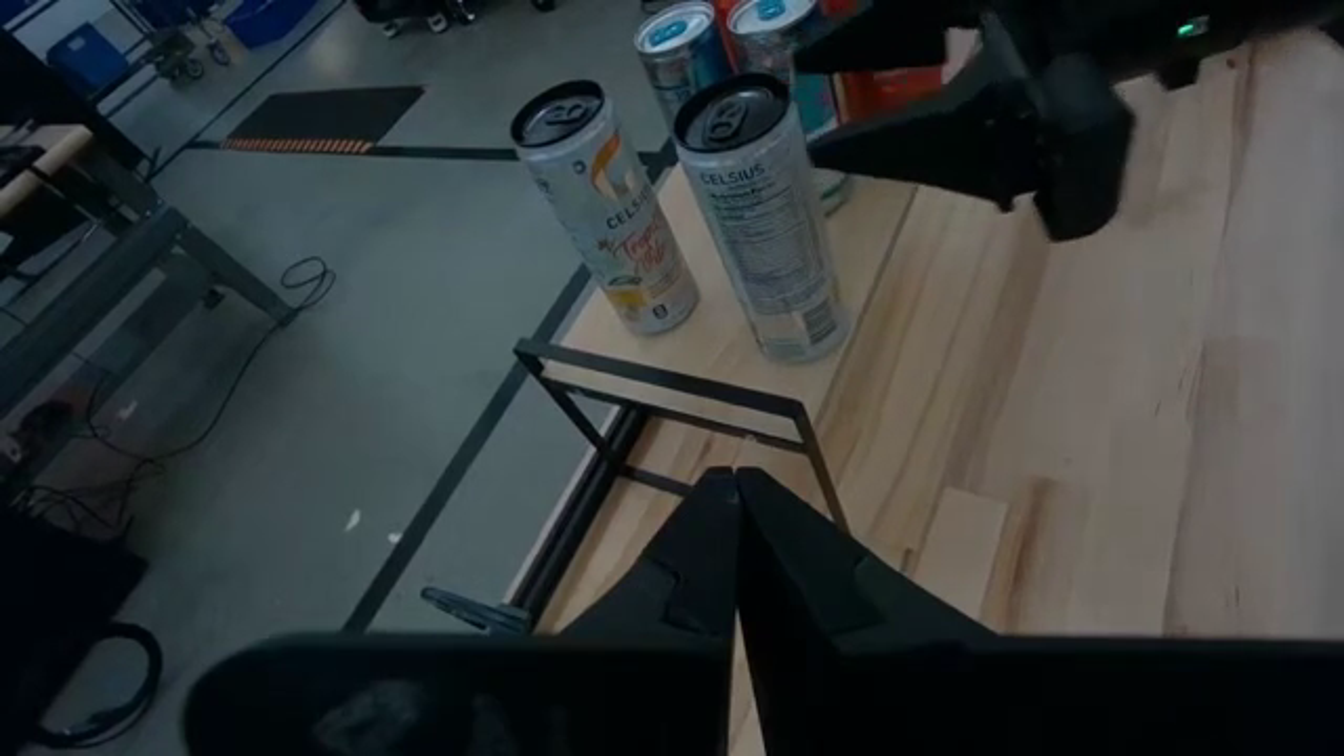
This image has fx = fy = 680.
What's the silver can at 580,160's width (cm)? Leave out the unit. 5.3
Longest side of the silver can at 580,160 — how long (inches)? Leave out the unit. 6.1
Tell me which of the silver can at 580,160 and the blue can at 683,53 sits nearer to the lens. silver can
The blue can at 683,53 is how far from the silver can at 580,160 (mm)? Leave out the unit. 112
